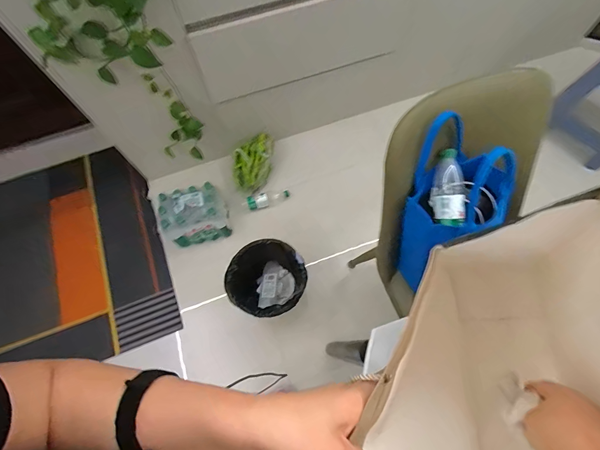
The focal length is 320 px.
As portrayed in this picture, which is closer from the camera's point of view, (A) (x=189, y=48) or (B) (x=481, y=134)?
(B) (x=481, y=134)

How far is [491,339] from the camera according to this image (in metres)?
0.491

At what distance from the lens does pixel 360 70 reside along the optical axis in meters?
1.385

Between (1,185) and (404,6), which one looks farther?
(1,185)

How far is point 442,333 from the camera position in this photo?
471 millimetres

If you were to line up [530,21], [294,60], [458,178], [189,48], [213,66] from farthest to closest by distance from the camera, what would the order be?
[530,21] → [294,60] → [213,66] → [189,48] → [458,178]

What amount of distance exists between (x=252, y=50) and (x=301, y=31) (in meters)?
0.193

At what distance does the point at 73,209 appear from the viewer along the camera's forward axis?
1459 millimetres

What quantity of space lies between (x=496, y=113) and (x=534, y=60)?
4.857 feet

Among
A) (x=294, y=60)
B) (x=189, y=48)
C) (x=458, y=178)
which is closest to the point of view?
(x=458, y=178)

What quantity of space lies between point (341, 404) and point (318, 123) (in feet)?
4.757

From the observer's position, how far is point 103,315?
4.131 feet

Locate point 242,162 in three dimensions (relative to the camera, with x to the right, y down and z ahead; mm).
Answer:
(-243, -266, 1364)

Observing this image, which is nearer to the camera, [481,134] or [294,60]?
[481,134]

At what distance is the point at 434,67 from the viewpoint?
1.563 metres

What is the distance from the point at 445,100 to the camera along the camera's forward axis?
26.98 inches

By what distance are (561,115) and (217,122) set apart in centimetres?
149.8

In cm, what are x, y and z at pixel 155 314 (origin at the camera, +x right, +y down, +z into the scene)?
(-55.9, 34.5, 124.0)

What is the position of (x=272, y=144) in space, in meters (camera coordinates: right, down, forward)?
(-0.119, -0.347, 1.375)

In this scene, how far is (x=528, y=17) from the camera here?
1603mm

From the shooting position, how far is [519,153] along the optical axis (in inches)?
31.30

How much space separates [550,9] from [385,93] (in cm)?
92.0

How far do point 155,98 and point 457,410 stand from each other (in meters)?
1.151
